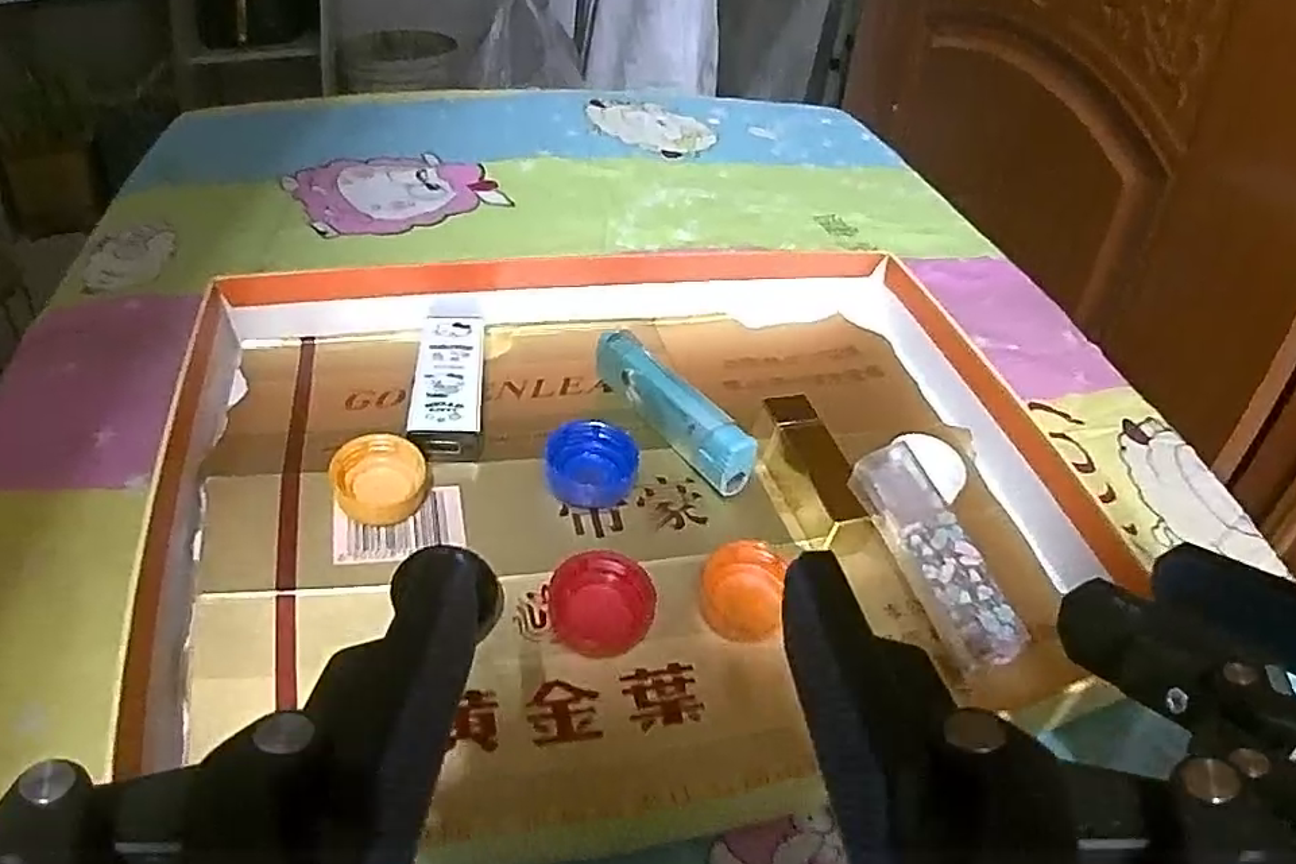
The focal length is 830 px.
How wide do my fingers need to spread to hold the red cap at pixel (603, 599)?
Approximately 1.2 inches.

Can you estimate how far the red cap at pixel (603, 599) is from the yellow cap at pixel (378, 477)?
Estimated: 3.2 inches.

